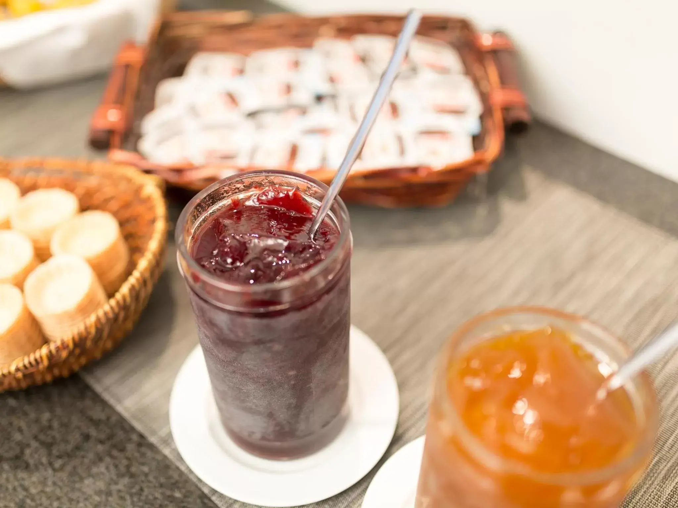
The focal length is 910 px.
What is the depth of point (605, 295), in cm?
58.9
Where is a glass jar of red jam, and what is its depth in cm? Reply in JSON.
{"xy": [271, 307], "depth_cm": 43.5}
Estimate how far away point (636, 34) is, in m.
0.633
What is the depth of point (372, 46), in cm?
74.0
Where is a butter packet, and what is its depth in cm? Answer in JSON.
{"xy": [215, 65], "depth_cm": 74.2}
